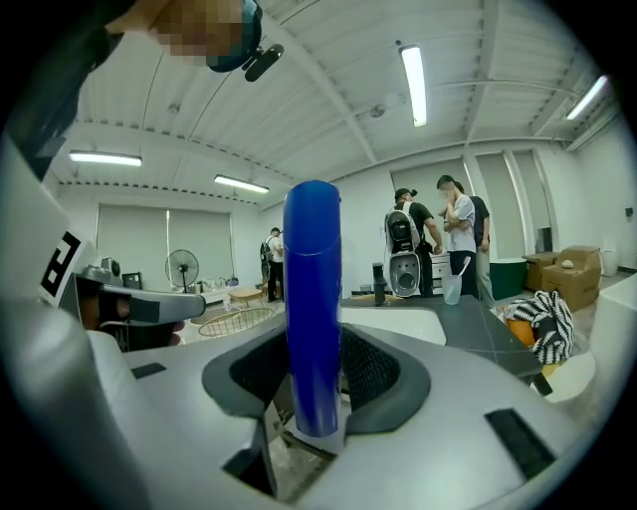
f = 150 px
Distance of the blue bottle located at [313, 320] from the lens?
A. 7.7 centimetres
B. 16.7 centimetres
A.
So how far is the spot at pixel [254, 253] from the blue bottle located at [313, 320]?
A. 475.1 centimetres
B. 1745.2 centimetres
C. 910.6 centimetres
A.
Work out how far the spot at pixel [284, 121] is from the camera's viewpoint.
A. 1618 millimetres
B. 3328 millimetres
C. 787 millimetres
A.
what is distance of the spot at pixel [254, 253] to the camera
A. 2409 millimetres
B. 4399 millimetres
B.
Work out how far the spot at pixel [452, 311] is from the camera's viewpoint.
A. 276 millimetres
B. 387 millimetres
B.
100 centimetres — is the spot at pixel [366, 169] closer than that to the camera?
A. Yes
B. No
B.
